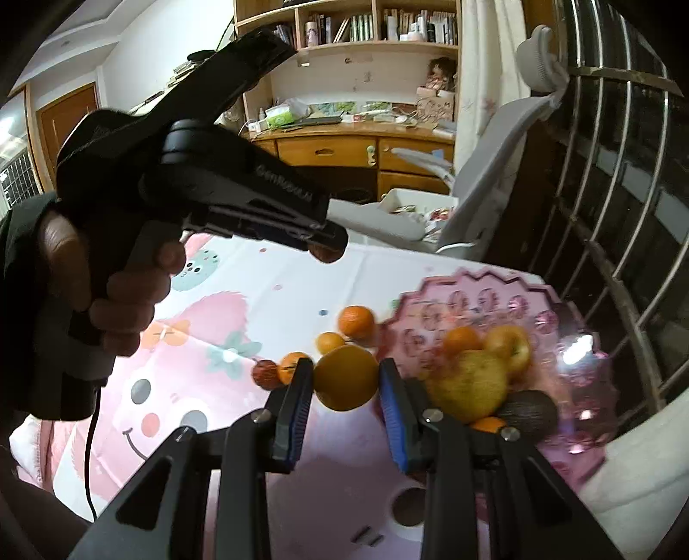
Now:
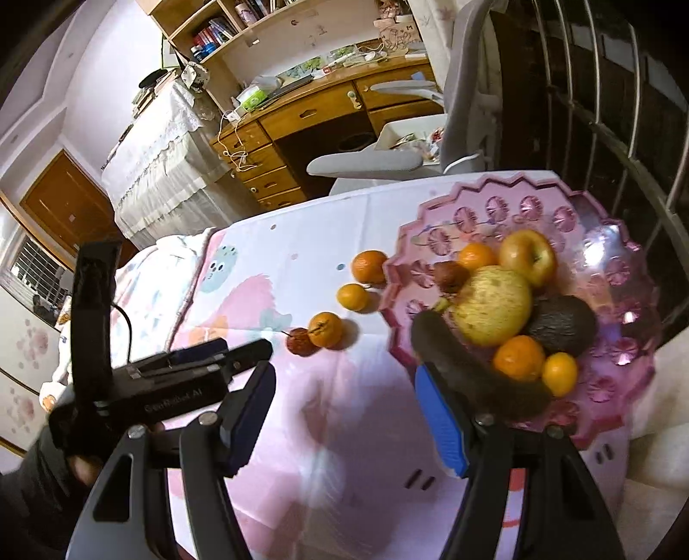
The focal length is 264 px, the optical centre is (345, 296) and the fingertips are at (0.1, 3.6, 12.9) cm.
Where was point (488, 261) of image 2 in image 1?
[474, 345]
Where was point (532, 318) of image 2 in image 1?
[504, 404]
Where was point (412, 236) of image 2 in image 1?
[410, 305]
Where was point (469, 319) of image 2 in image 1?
[450, 394]
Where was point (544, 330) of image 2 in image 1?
[512, 416]
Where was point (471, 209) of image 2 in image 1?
[466, 295]
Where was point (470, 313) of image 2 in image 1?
[452, 389]
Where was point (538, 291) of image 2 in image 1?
[510, 381]
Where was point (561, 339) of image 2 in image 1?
[527, 426]
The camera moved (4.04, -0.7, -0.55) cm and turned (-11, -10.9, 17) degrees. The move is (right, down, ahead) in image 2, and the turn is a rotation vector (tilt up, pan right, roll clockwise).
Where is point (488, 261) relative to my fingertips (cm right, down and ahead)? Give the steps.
Same point in image 1: (474, 345)
Lens distortion: significant, but it mostly cancels in the depth
With the camera's turn undone = (474, 345) rotated by (11, 10.9, -17) degrees = (545, 245)
Shift in x = 545 − 488 = 57 px
Pixels from centre = 545 − 345 = 200 px
Depth = (focal length × move right − pixels from centre × move ahead) ÷ shift = (264 × 4.04 − 200 × (-0.55)) ÷ 57 = (1066.56 − (-110)) ÷ 57 = 1176.56 ÷ 57 = 20.6 cm
Right of the camera ≈ 12.5 cm
Down from the camera ≈ -3.1 cm
Offset = (right, down, depth) − fingertips = (12.5, -3.1, 20.6) − (0.1, 3.6, 12.9) = (12.4, -6.7, 7.7) cm
Between the fingers? no
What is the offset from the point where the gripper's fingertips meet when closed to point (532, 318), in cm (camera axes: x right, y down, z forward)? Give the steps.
Same point in image 1: (504, 404)
Lens distortion: too large to triangulate
Depth ≈ 17.7 cm
Right of the camera ≈ 15.4 cm
Down from the camera ≈ 1.7 cm
Offset = (right, down, depth) − fingertips = (15.4, 1.7, 17.7) − (0.1, 3.6, 12.9) = (15.3, -1.9, 4.8) cm
Between the fingers? no
